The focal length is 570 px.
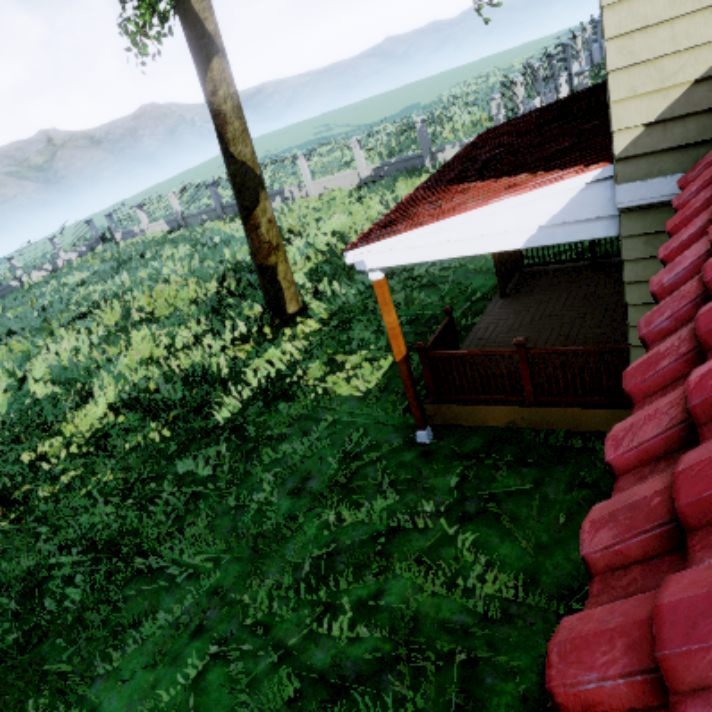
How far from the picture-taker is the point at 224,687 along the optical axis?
5.90m

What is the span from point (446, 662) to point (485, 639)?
46cm

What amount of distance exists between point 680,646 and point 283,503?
7.43 m

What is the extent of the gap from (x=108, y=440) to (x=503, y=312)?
8743mm

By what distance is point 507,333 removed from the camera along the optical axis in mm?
10309

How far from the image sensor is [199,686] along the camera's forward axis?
19.7 feet

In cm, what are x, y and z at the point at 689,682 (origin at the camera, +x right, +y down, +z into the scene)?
(80, 80, 142)

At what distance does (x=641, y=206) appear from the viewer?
582 centimetres

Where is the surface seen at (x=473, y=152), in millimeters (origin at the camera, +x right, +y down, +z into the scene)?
(1892, -3348, 10038)

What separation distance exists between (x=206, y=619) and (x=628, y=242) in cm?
639

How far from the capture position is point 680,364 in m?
2.78

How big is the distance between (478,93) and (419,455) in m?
41.7

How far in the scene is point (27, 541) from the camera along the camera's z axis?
9.47 m

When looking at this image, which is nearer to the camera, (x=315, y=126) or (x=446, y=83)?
(x=446, y=83)

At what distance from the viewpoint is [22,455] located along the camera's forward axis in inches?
501

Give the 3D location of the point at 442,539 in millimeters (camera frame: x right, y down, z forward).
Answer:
(1031, 2258, 6989)

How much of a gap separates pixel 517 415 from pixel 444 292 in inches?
229

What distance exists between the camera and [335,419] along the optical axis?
401 inches

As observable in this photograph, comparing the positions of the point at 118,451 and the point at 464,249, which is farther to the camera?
the point at 118,451

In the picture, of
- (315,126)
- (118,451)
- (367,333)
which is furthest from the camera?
(315,126)

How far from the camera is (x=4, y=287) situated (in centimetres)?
3363

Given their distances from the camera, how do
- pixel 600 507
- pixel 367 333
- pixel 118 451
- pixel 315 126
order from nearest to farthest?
pixel 600 507, pixel 118 451, pixel 367 333, pixel 315 126

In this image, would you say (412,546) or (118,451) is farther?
(118,451)
